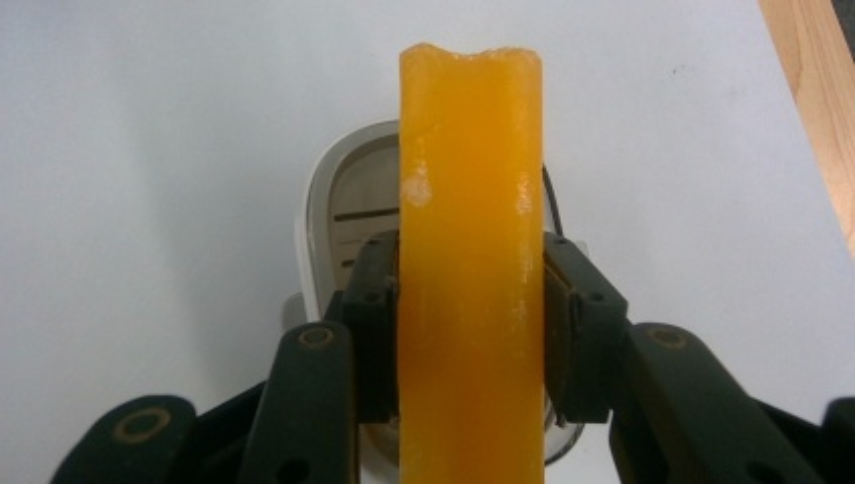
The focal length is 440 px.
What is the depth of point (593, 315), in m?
0.07
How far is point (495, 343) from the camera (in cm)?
8.4
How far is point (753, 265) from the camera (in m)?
0.21
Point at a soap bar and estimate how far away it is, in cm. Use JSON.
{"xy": [470, 257], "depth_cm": 8.5}
